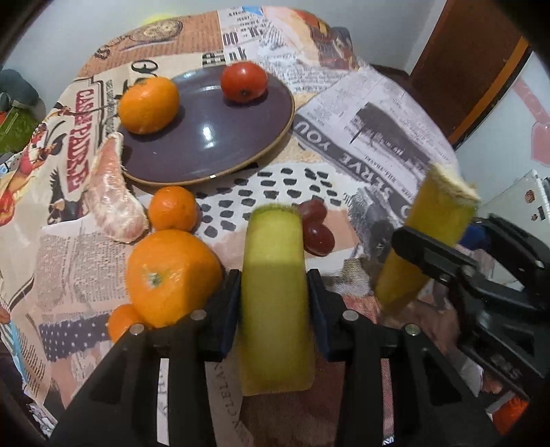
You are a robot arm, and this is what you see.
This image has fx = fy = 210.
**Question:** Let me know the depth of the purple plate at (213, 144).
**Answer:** about 18.0 centimetres

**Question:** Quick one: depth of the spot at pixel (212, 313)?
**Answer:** about 8.2 centimetres

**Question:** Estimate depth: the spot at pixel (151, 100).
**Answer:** about 14.8 centimetres

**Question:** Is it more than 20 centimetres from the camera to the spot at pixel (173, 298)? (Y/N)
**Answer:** N

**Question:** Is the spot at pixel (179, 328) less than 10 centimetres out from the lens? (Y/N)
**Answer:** Y

